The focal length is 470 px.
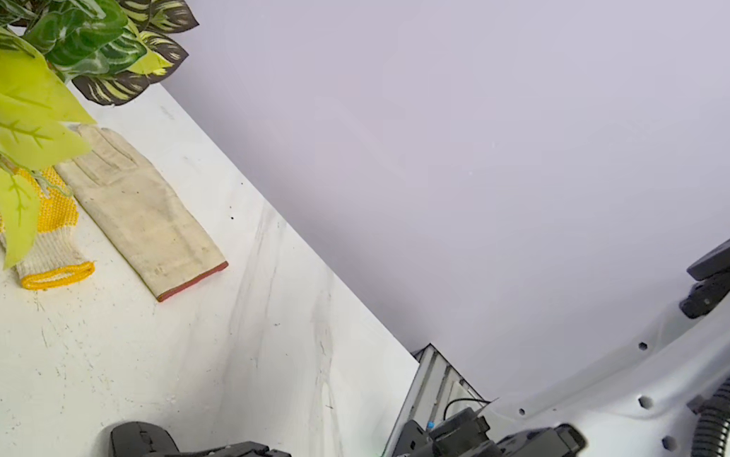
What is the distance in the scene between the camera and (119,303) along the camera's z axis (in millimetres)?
440

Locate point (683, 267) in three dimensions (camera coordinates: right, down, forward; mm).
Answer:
(400, 56, 758)

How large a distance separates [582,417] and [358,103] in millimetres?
620

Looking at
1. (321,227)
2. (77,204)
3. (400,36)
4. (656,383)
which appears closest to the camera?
(656,383)

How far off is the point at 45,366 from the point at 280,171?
570 millimetres

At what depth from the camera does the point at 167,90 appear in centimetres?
88.9

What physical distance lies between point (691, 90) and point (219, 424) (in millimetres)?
670

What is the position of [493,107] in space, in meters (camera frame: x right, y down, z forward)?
(0.167, -0.154, 0.766)

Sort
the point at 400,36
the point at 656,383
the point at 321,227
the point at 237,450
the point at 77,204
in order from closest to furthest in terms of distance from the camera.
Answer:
the point at 656,383 → the point at 237,450 → the point at 77,204 → the point at 400,36 → the point at 321,227

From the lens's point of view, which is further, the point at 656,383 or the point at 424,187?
the point at 424,187

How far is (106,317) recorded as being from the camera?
0.416 m

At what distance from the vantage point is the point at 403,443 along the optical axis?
0.625 m

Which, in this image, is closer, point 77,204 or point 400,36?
point 77,204

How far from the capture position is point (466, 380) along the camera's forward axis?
0.871m

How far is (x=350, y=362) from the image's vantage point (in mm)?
669

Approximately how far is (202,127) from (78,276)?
0.519 metres

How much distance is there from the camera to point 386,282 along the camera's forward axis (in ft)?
2.817

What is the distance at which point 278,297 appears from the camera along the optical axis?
25.49 inches

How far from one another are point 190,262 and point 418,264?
414 millimetres

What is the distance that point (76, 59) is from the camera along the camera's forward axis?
273mm

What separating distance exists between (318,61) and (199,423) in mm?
580

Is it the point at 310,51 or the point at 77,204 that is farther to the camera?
the point at 310,51

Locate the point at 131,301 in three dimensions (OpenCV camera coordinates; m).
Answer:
(-0.242, 0.070, 0.452)
